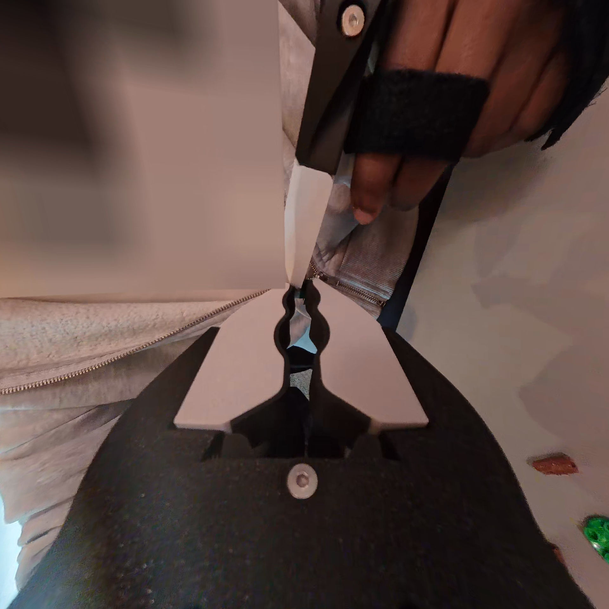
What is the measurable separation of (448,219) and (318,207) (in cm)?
12.6

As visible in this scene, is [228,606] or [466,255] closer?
[228,606]

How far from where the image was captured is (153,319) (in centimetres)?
21.9

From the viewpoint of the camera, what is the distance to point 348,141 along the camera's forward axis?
0.314ft

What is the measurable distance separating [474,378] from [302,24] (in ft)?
0.948

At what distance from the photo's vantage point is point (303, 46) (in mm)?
189

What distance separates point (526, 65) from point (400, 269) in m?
0.133

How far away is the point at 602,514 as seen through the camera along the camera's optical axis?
0.347ft

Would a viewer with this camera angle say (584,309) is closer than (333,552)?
No

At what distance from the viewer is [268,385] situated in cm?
7.2

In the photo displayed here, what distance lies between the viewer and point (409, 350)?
0.279ft

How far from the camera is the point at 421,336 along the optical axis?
0.185 m

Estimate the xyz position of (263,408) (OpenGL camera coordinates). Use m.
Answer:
(-0.011, -0.027, -0.067)

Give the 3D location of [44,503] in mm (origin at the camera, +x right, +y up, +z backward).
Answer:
(-227, -174, -224)

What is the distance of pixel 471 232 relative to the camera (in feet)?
0.538

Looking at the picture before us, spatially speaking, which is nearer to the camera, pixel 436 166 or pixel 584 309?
pixel 436 166

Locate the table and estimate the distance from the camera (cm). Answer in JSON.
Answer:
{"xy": [510, 263], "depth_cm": 14.4}

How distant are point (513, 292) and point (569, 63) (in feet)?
0.316
